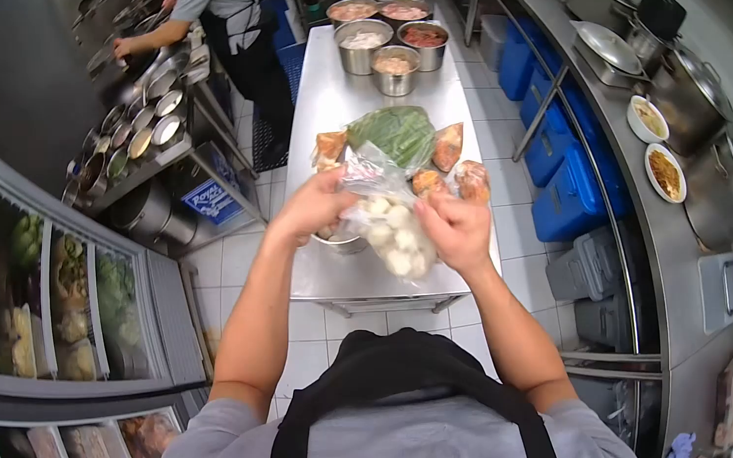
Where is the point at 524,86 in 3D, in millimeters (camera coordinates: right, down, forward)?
(970, -887, 1529)

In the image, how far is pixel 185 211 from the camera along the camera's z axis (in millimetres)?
1434

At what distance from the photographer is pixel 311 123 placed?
2.356 m

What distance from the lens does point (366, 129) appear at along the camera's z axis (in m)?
0.694

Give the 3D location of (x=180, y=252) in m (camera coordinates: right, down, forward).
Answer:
(-1.129, 0.141, 1.575)

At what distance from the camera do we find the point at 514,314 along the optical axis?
342 mm

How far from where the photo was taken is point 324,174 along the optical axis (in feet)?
1.268

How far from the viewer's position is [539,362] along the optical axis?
1.039 ft

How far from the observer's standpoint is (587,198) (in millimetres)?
950

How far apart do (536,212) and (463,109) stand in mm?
1000

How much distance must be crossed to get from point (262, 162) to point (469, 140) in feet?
4.603

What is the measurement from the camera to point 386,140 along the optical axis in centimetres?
64.6

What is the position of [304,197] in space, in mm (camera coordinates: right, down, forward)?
(-74, -38, 357)

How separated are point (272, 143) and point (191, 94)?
85.5 cm

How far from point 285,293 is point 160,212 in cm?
132.0

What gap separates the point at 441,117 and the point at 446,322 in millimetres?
995

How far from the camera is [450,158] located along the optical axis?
0.693m

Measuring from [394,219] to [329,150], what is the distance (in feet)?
1.267
